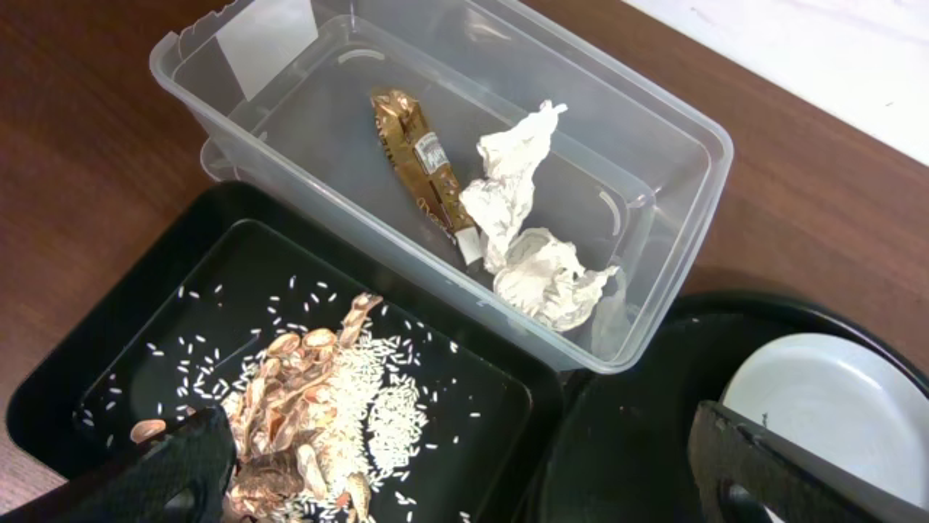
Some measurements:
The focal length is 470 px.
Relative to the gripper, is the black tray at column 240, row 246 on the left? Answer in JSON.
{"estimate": true}
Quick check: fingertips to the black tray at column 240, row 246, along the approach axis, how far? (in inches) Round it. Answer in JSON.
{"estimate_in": 9}
